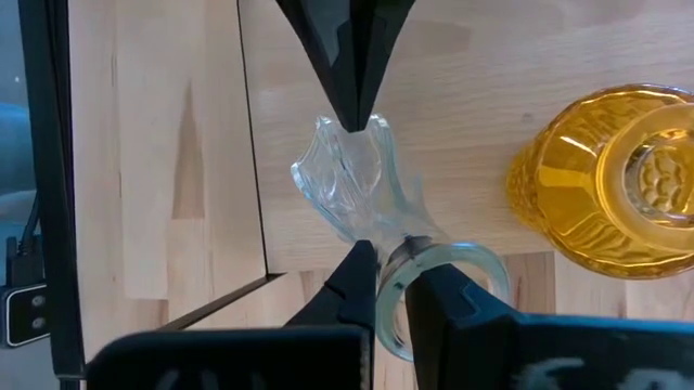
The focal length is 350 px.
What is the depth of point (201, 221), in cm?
29.7
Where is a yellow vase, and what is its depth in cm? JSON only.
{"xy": [601, 180], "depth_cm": 11.6}
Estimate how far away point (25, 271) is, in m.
0.290
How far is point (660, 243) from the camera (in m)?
0.112
